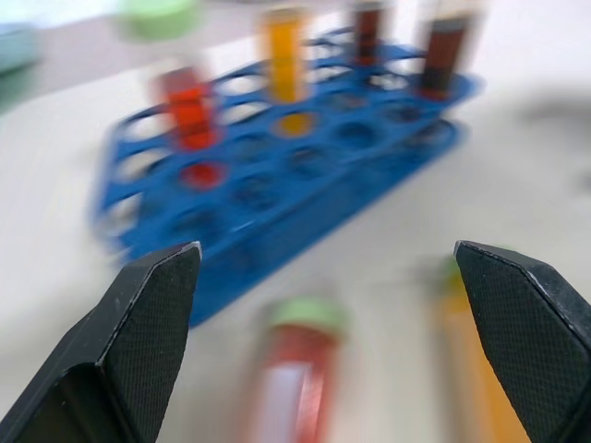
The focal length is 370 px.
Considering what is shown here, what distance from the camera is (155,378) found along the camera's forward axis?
7.0cm

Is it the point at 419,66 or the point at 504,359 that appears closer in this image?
the point at 504,359

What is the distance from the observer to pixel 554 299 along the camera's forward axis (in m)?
0.066

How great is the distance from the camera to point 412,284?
0.196 meters

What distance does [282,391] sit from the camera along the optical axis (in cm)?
14.0

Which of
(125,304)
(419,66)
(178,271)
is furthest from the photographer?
(419,66)

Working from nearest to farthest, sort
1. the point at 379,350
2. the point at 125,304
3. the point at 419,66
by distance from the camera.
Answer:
the point at 125,304 < the point at 379,350 < the point at 419,66

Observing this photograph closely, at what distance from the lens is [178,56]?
0.178 meters

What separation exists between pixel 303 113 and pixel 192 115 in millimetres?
70

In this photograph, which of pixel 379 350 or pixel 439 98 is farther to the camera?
pixel 439 98

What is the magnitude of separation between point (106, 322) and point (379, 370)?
0.136m

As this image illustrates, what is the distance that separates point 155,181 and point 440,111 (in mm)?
178

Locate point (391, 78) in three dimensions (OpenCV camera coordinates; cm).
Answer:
(6.6, -10.1, 25.8)

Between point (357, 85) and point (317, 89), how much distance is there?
0.029 meters

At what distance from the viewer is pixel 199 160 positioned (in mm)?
211

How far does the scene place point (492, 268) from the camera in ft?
0.277

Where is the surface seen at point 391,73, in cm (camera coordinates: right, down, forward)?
(6.7, -10.6, 26.0)

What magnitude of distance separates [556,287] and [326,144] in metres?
0.158

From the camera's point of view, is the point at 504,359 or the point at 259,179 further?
the point at 259,179

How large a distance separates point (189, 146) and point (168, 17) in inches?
2.86

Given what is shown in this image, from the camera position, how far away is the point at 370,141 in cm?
21.7

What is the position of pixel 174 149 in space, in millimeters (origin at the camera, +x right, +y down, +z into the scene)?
(-74, -44, 220)

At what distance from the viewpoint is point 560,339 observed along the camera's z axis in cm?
6.2
